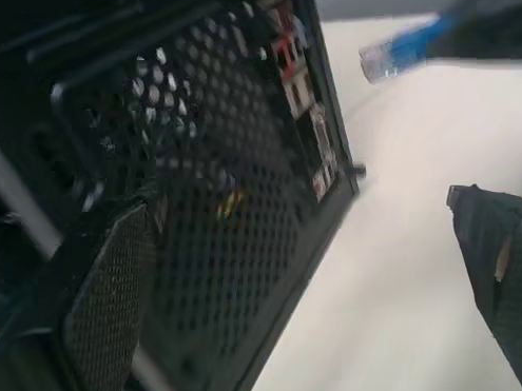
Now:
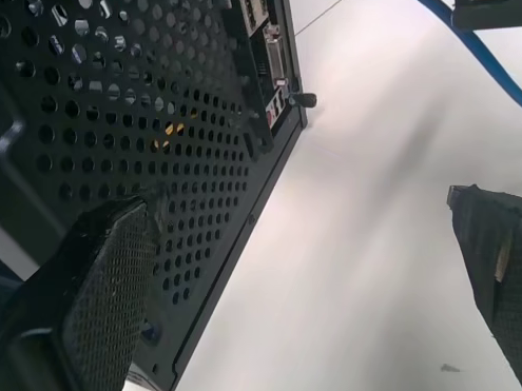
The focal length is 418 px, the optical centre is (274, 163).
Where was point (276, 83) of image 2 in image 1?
[325, 157]
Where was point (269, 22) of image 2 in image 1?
[315, 104]
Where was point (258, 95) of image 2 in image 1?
[305, 166]
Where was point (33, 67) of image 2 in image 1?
[113, 145]
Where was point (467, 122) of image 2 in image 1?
[519, 188]
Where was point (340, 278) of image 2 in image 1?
[385, 342]
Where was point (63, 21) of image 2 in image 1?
[138, 112]
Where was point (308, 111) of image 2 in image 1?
[359, 181]
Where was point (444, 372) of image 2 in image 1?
out of view
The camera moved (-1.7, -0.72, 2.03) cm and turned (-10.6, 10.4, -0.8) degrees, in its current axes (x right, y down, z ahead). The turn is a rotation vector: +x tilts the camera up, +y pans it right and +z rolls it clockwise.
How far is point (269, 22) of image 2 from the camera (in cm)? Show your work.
Match in image 1: (315, 104)
Lens distortion: small
Corrected for the turn = (315, 104) rotated by (10.6, -10.4, 0.8) degrees = (240, 22)
Shift in x = 240 - 269 = -29 px
Pixels from centre = 240 - 274 = -34 px
Depth = (focal length · move right - pixels from centre · move ahead) / shift = (418 · (-1.7) - (-34) · 2.03) / (-29) = (-710.6 - (-69.02)) / (-29) = -641.58 / (-29) = 22.1 cm
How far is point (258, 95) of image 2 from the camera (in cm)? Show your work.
Match in image 1: (305, 166)
Lens distortion: small
Corrected for the turn = (305, 166) rotated by (10.6, -10.4, 0.8) degrees = (229, 87)
Shift in x = 229 - 258 = -29 px
Pixels from centre = 229 - 274 = -45 px
Depth = (focal length · move right - pixels from centre · move ahead) / shift = (418 · (-1.7) - (-45) · 2.03) / (-29) = (-710.6 - (-91.35)) / (-29) = -619.25 / (-29) = 21.4 cm
